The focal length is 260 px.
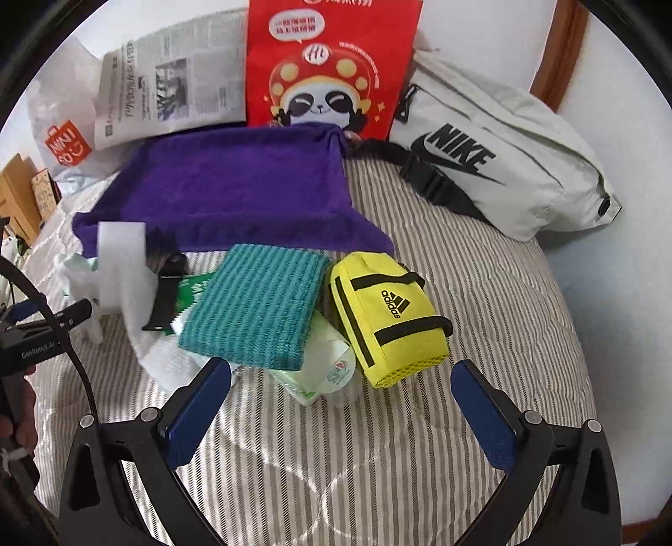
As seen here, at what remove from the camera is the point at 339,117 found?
0.33 metres

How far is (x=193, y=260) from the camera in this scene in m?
0.23

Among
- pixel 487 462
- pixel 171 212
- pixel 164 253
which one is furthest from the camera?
pixel 171 212

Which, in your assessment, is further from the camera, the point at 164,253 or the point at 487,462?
the point at 164,253

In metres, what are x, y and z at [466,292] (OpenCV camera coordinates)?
(0.133, 0.007, 0.251)

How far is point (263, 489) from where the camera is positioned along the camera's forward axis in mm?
134

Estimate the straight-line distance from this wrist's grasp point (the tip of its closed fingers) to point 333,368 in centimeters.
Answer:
3.9

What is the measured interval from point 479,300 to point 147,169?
1.638 feet

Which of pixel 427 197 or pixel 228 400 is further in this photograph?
pixel 427 197

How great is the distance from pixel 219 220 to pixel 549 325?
1.282 feet

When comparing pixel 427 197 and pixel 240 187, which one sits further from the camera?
pixel 427 197

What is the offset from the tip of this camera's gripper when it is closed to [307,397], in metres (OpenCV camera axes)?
(-0.024, 0.037, 0.030)

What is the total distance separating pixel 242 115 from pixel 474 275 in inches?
15.70

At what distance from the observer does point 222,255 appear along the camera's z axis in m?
0.24

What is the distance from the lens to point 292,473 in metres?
0.14

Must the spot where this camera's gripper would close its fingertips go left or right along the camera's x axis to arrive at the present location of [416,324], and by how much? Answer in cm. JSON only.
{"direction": "right", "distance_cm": 5.1}

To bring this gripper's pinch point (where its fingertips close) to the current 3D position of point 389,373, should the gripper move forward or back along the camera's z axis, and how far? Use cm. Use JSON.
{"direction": "forward", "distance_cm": 2.7}

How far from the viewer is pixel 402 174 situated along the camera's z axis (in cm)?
34.7

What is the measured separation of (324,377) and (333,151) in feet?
0.93

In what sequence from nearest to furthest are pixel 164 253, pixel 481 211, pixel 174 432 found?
pixel 174 432 < pixel 164 253 < pixel 481 211

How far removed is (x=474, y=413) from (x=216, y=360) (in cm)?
10.6

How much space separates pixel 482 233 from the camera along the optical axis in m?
0.31

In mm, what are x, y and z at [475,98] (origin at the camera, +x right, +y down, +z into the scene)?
(185, -259, 251)

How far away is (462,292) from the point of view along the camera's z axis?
0.25m

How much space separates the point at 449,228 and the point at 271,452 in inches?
12.13

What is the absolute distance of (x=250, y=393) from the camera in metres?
0.17

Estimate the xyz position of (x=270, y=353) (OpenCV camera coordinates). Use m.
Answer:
(-0.043, 0.041, 0.148)
